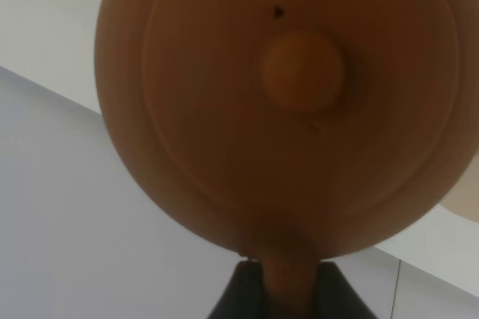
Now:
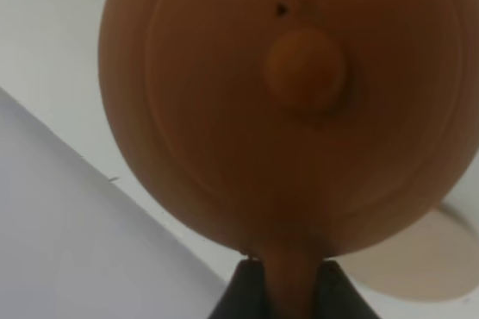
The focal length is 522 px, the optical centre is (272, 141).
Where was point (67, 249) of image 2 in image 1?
[202, 244]
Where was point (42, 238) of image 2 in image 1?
[177, 240]
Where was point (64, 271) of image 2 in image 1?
[204, 263]
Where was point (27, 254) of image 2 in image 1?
[168, 256]
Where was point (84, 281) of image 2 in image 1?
[224, 268]
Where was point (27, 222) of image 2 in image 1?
[161, 229]
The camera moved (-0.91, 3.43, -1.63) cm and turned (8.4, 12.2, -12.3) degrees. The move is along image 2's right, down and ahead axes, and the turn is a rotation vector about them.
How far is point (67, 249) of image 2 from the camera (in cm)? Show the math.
Same point in image 1: (202, 244)
Lens distortion: small
With the camera's turn undone = (202, 244) rotated by (-8.4, -12.2, 12.3) degrees = (47, 303)
Parallax in y = 303 - 249 = 54 px
Pixels from centre = 303 - 141 = 162 px
Depth = (focal length × move down - pixels from centre × move ahead) / parallax = (522 × 3.43 - 162 × (-1.63)) / 54 = (1790.46 - (-264.06)) / 54 = 2054.52 / 54 = 38.0 cm
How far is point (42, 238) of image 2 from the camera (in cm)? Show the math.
Same point in image 1: (177, 240)
Lens distortion: small
With the camera's turn undone = (177, 240) rotated by (-8.4, -12.2, 12.3) degrees = (20, 294)
Parallax in y = 294 - 238 = 56 px
Pixels from centre = 294 - 141 = 153 px
Depth = (focal length × move down - pixels from centre × move ahead) / parallax = (522 × 3.43 - 153 × (-1.63)) / 56 = (1790.46 - (-249.39)) / 56 = 2039.85 / 56 = 36.4 cm
